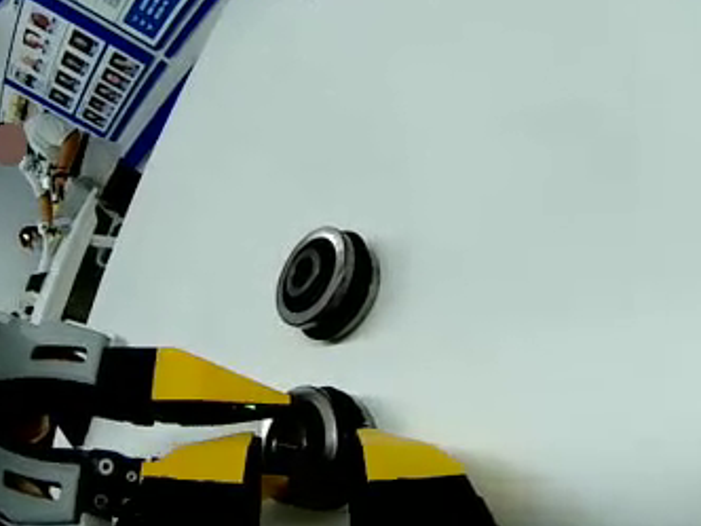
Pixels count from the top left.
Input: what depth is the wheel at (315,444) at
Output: 0.127 m
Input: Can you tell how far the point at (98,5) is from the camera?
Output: 2.073 m
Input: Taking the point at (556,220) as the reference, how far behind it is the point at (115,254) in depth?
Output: 0.498 m
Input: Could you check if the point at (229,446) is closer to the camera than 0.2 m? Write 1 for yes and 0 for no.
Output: 1
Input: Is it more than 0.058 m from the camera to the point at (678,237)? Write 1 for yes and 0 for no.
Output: 1
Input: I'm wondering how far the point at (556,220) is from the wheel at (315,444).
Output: 0.097 m
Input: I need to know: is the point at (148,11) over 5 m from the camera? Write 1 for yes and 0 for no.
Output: 0
